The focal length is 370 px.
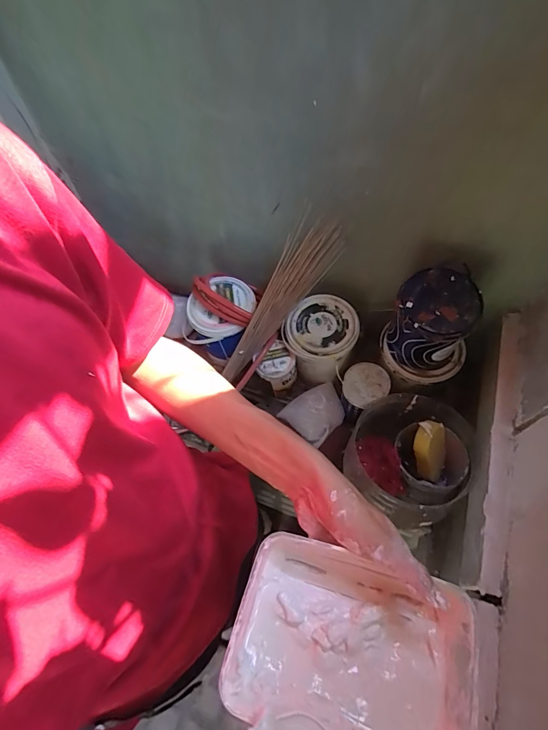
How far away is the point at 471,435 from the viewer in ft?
2.318

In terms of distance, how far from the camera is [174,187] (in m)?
0.894

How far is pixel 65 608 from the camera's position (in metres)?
0.260

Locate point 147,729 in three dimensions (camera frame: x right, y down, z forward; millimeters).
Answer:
(-364, 1047, 1057)

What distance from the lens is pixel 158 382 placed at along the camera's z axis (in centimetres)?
39.0

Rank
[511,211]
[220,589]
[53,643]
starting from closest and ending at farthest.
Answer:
[53,643], [220,589], [511,211]

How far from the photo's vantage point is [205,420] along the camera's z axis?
14.60 inches

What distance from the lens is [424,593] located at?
262 mm

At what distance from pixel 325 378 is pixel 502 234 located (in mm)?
509

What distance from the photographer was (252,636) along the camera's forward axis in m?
0.284

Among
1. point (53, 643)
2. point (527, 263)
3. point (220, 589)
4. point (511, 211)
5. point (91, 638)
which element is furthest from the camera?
point (527, 263)

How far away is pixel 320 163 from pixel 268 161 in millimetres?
117

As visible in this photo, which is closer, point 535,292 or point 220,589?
point 220,589

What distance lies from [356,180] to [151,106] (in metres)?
0.447

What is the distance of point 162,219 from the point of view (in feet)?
3.209

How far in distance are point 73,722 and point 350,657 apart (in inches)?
9.00

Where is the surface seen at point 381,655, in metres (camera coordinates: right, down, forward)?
(0.081, 0.220, 0.278)

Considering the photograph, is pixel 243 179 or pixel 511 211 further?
pixel 243 179

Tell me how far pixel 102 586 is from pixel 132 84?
853 millimetres

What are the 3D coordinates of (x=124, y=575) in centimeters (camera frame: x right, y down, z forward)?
(-12.2, 17.2, 30.0)

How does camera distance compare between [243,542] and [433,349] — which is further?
[433,349]

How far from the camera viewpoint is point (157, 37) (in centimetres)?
62.8

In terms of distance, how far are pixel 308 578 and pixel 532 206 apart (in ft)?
2.192
